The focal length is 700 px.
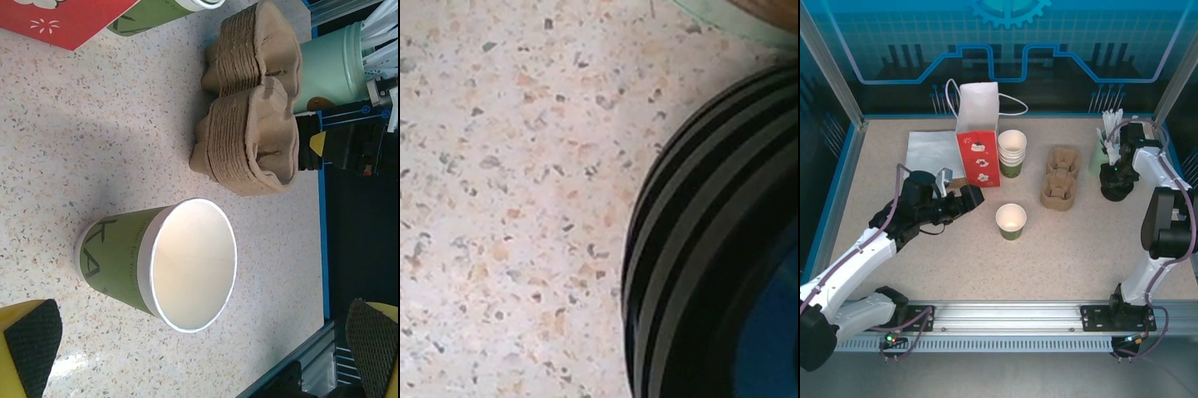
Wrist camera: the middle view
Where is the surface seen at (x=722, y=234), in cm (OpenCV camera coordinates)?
(1.7, 0.5, 9.4)

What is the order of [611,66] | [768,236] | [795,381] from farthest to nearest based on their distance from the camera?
[611,66] → [795,381] → [768,236]

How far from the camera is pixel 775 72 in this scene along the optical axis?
0.135m

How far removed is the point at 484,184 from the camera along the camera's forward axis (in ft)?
0.553

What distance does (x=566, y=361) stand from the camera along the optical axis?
176 mm

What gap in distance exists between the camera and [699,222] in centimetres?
10.3

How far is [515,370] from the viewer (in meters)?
0.178

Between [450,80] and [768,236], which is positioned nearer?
[768,236]

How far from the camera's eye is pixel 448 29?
0.530ft

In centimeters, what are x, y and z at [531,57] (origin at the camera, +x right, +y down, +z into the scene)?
(-1.5, -3.3, 16.1)

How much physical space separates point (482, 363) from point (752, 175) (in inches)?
4.09

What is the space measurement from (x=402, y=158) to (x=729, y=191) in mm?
95

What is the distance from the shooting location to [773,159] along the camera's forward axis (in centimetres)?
9.6

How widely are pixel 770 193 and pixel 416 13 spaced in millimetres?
104

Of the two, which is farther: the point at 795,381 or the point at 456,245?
the point at 456,245

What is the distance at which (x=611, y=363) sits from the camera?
0.575 ft

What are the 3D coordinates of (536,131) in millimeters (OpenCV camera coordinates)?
(-14, -16, 165)

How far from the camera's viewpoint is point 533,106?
0.537ft

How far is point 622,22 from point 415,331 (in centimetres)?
9.1

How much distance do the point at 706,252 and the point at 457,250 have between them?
0.298 ft

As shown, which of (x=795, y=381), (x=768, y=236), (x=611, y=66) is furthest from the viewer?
(x=611, y=66)
